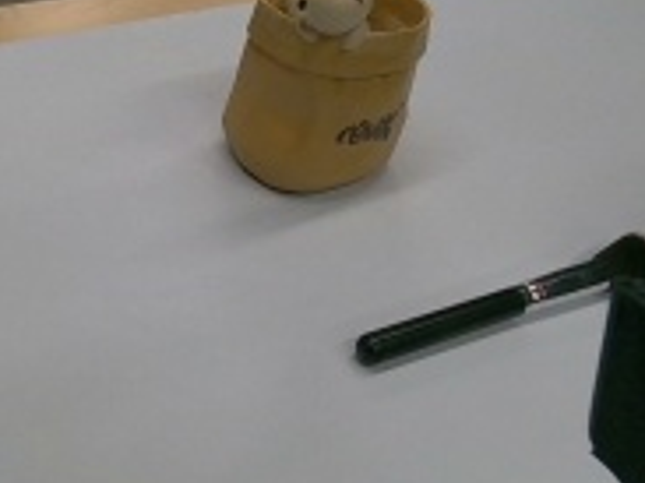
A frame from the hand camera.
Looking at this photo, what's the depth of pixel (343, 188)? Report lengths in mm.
The depth of pixel (343, 188) is 368 millimetres.
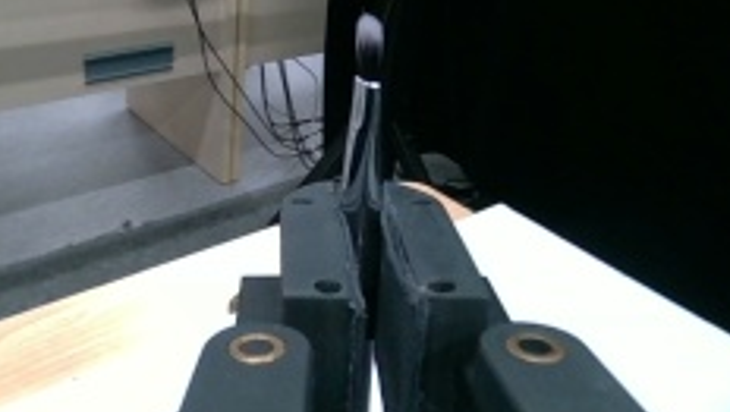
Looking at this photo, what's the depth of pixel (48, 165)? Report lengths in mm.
The depth of pixel (48, 165) is 1773 millimetres.
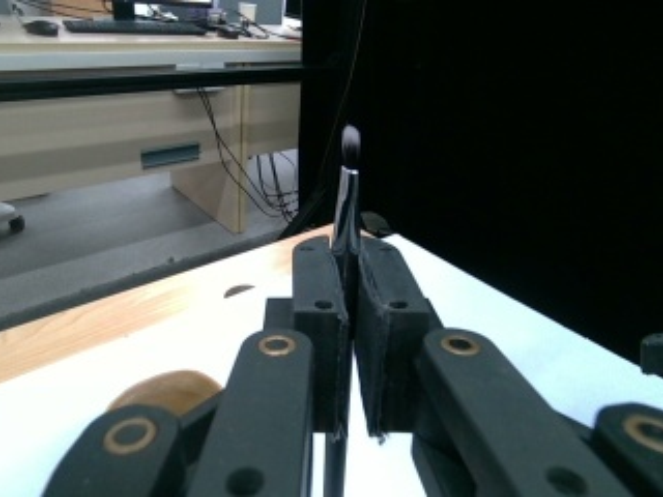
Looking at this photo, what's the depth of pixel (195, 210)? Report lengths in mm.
The depth of pixel (195, 210) is 1985 millimetres.
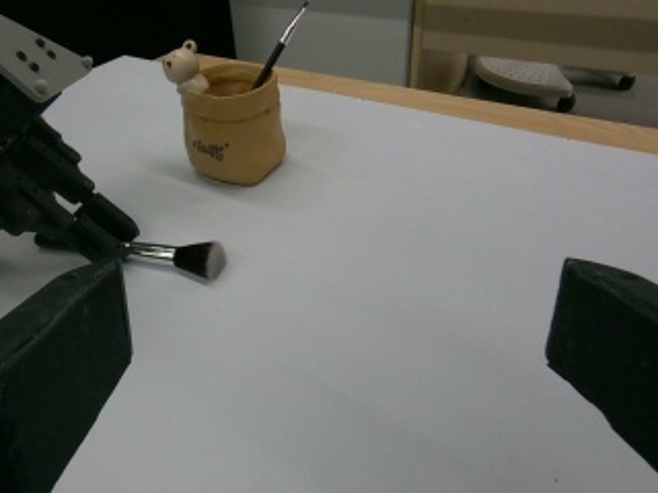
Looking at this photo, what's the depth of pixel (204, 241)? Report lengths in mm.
The depth of pixel (204, 241) is 312 millimetres.
